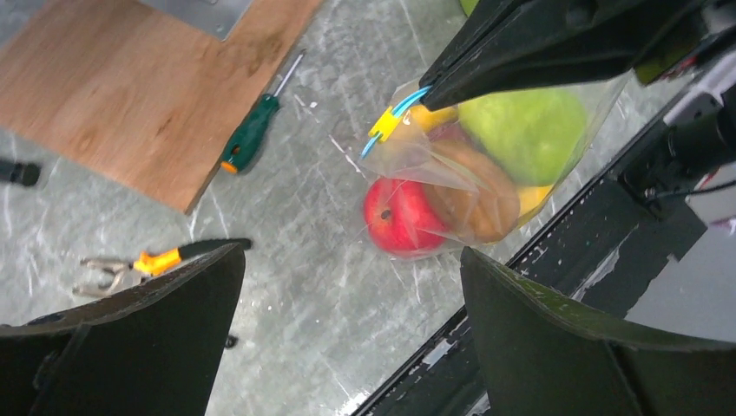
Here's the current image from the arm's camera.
Moving straight along its axis, the tool tip reaches the level of the green screwdriver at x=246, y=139 after nineteen centimetres.
The side of the gripper that the green screwdriver is on is the left.
